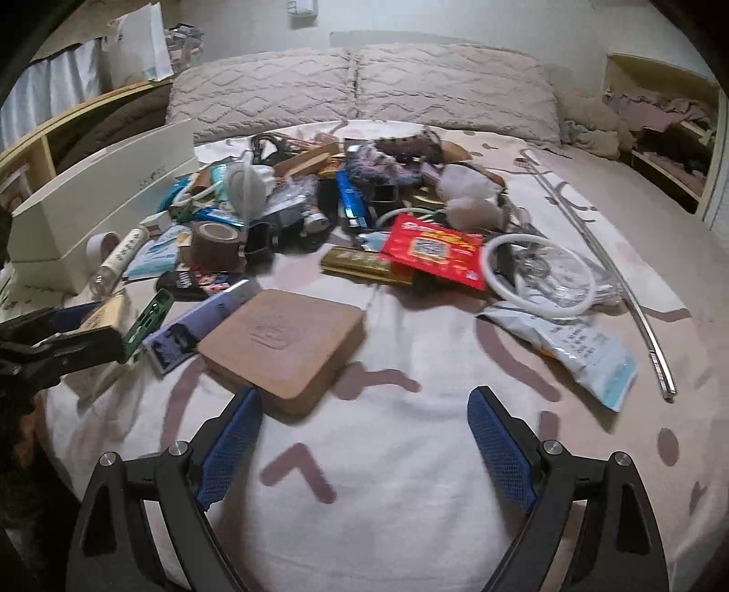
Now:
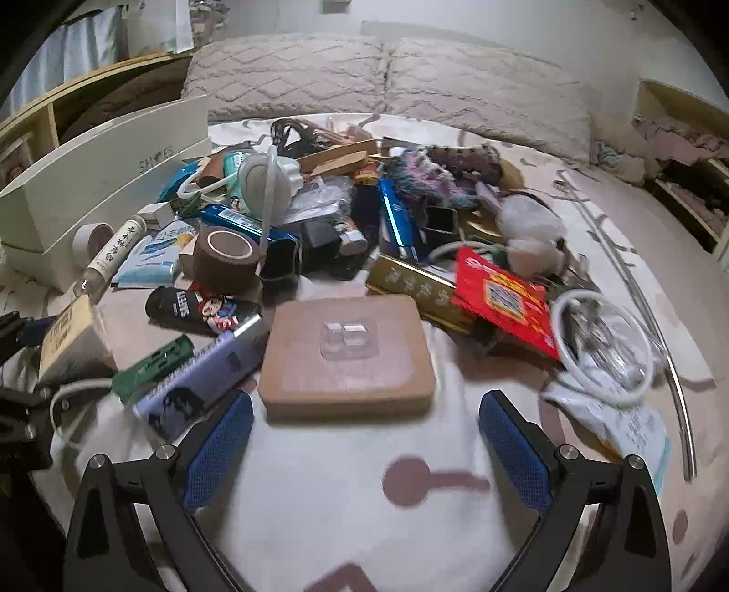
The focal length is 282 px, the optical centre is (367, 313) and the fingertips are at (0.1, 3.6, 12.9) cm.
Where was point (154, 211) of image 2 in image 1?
[155, 218]
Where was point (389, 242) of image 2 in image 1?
[344, 218]
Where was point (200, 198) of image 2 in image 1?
[193, 204]
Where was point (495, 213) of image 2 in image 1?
[435, 183]
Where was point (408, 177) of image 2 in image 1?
[358, 166]
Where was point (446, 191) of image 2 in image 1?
[392, 173]
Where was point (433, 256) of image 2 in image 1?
[379, 223]
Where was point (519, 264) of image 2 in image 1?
[457, 220]
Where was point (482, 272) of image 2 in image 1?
[415, 231]
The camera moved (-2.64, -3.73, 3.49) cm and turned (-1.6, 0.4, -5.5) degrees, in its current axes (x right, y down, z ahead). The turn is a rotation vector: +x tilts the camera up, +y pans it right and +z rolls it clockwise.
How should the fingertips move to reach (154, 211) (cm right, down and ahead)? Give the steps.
Match in image 1: (155, 218)
Lens distortion: too large to triangulate
Depth by eye ≈ 18.6 cm
Right of the camera ≈ -19.1 cm
Down from the camera ≈ -9.1 cm
From the fingertips = (right, down, depth) - fingertips = (-19.1, -9.1, 18.6) - (0.1, 3.6, 12.9) = (-19.2, -12.7, 5.7) cm
Is that point where the fingertips would close? no
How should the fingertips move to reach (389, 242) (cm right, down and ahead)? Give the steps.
Match in image 1: (344, 218)
Lens distortion: small
With the camera's turn undone = (344, 218) rotated by (1.6, -0.4, 5.5) degrees = (351, 207)
Disparity in x = 351 - 389 = -38 px
Pixels from centre = 351 - 367 = -16 px
Depth = (focal length × move right - pixels from centre × move ahead) / disparity = (282 × (-2.64) - (-16) × 3.49) / (-38) = (-744.48 - (-55.84)) / (-38) = -688.64 / (-38) = 18.1 cm
Right of the camera = (x - centre x) × depth / focal length = (389 - 367) × 18.1 / 282 = 1.4 cm
Down from the camera = (y - centre y) × depth / focal length = (242 - 313) × 18.1 / 282 = -4.6 cm
From the fingertips = (right, down, depth) - fingertips = (1.4, -4.6, 18.1) - (0.1, 3.6, 12.9) = (1.3, -8.2, 5.2) cm
Is that point where the fingertips would close? no
